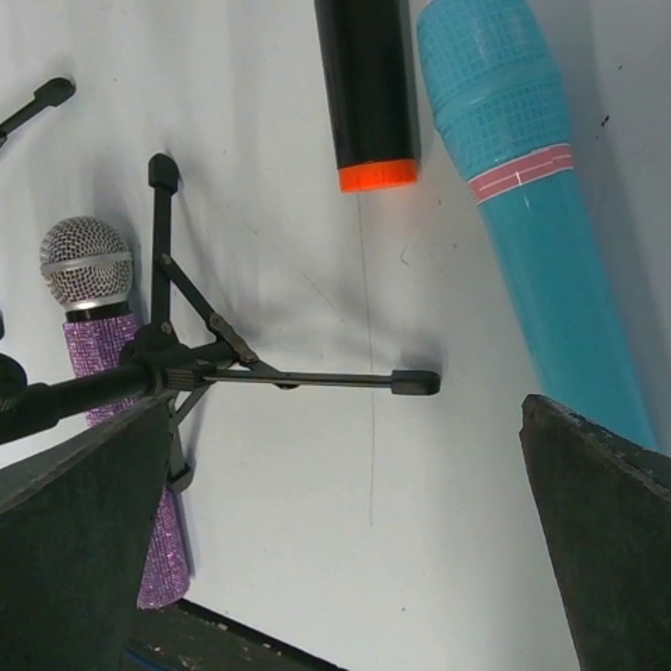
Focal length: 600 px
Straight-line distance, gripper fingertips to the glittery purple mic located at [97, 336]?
Approximately 9.7 inches.
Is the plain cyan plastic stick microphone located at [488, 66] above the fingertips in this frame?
Yes.
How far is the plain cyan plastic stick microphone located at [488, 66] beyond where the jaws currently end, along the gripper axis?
Approximately 4.3 inches.
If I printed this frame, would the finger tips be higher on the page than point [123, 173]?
No.
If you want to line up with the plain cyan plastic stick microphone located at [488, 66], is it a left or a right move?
Right.
